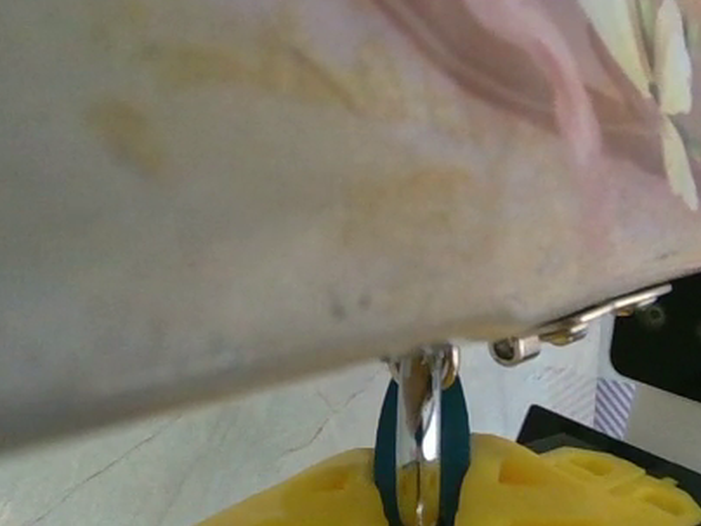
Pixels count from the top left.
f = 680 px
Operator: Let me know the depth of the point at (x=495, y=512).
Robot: 2.8 inches
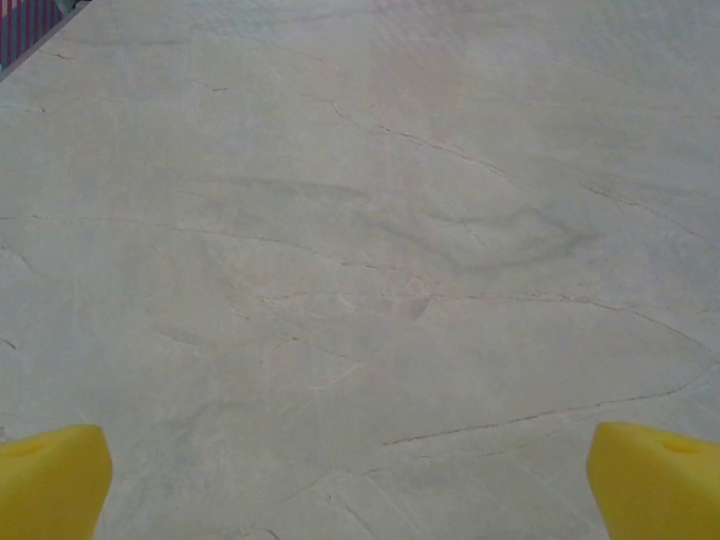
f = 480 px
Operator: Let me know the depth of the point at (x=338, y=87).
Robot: 10.5 inches
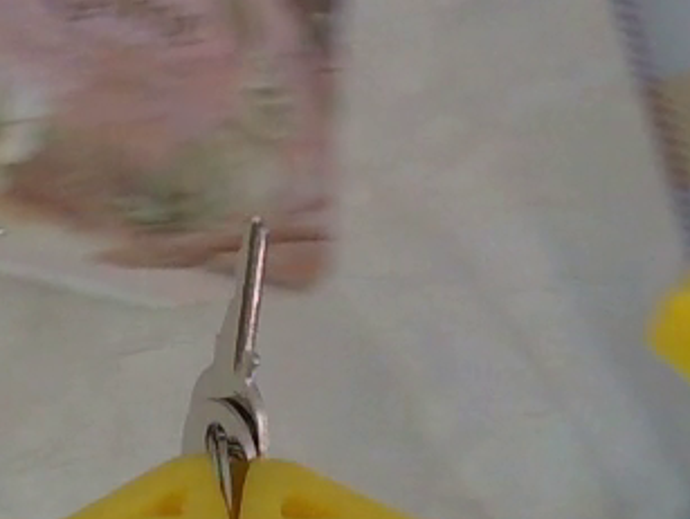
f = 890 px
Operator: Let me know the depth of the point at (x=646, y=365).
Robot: 23.6 inches
